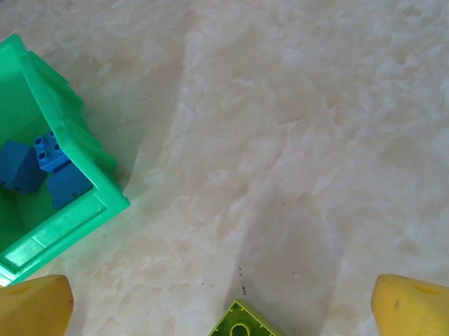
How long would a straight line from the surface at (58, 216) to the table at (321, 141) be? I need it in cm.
22.0cm.
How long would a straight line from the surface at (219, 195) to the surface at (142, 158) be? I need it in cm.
8.7cm.
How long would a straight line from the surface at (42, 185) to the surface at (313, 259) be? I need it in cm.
26.4cm.
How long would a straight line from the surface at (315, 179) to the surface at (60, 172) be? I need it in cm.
21.6cm.
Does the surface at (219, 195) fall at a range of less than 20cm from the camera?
No.
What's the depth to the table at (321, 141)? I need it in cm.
25.5cm.
